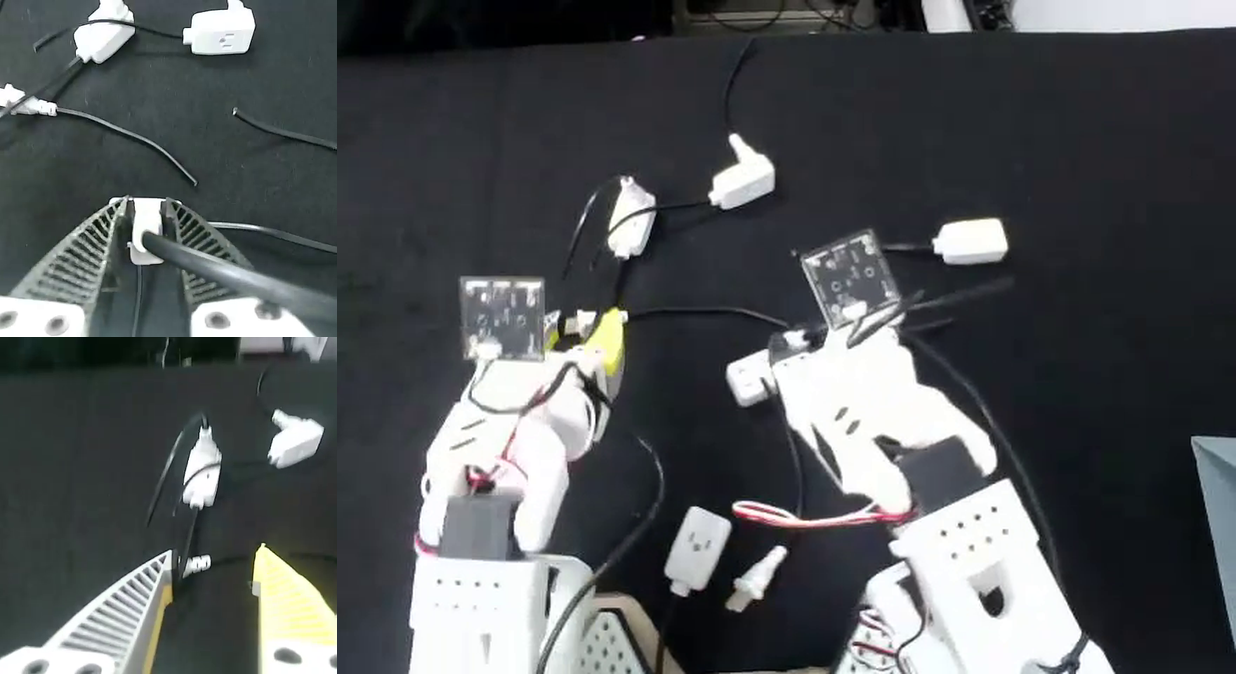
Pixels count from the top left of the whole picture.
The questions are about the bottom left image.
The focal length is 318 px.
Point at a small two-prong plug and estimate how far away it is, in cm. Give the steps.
Location: (196, 563)
Edges: (184, 568), (211, 559)
Apparent size = sqrt((211 - 184)**2 + (568 - 559)**2) = 28 px
Physical size ~ 2.2 cm
Depth = focal length * physical size / apparent size = 318 * 2.2 / 28 = 25.0 cm
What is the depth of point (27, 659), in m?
0.071
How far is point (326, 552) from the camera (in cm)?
25.6
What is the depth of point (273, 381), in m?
0.391
